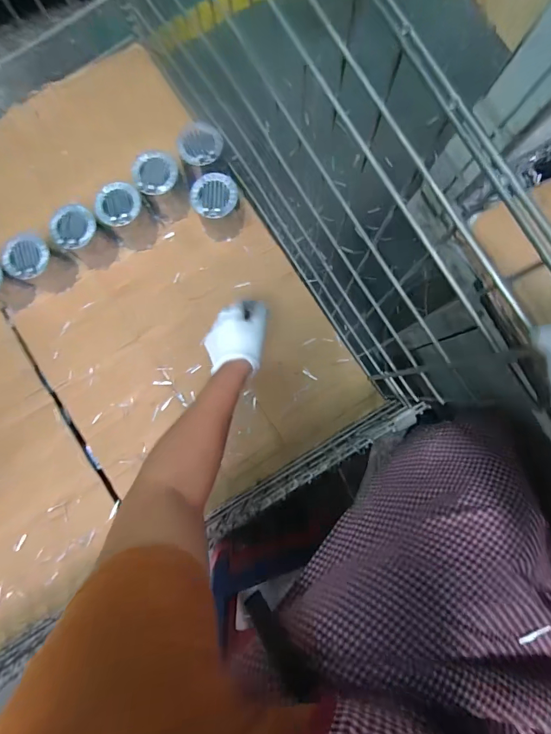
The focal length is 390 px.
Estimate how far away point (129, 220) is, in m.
0.757
